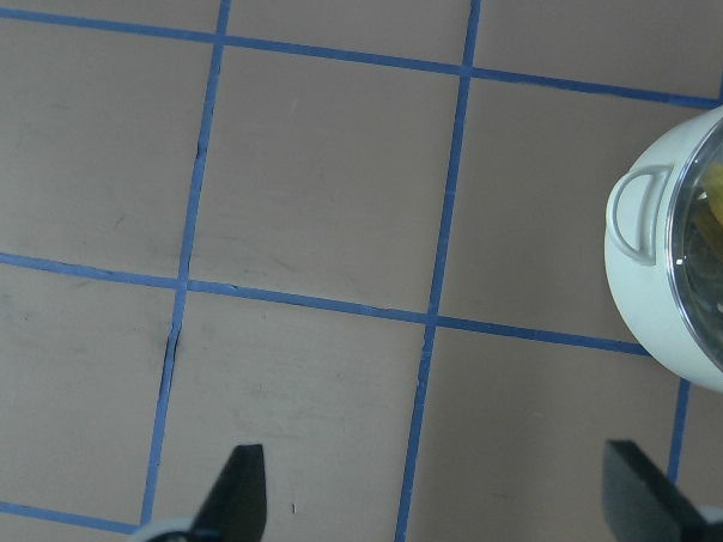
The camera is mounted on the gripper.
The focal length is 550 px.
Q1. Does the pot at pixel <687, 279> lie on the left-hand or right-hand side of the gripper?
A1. right

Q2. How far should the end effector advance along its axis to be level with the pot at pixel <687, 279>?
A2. 23.1 centimeters

